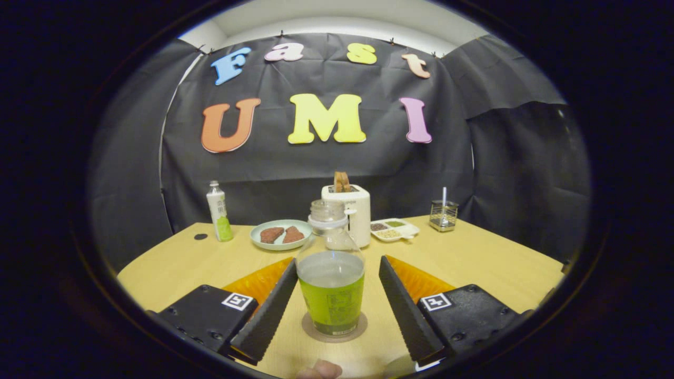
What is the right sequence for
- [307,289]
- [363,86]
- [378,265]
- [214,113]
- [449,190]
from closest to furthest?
[307,289]
[378,265]
[214,113]
[363,86]
[449,190]

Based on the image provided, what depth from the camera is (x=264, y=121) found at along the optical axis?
0.630m

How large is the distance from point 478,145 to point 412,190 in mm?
604

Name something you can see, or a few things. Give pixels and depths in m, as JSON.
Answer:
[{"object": "bottle", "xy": [330, 273], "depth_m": 0.119}]

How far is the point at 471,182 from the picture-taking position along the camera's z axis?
82.8 cm

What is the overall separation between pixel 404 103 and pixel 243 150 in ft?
2.717

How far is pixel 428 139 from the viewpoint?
76.6 centimetres

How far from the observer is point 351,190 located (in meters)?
0.476

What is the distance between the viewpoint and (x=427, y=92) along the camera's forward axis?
29.12 inches

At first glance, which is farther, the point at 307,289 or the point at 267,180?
the point at 267,180

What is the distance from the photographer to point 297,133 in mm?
668

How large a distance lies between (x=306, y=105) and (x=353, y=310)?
0.824 m

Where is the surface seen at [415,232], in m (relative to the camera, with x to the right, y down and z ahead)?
(0.234, 0.144, 0.494)

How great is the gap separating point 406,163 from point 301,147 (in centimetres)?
48.3

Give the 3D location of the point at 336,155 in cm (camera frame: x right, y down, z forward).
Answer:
(-2.1, -18.1, 70.0)

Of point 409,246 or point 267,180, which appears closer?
point 409,246

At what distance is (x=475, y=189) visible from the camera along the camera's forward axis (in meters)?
0.824

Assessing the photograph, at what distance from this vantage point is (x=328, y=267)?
121mm
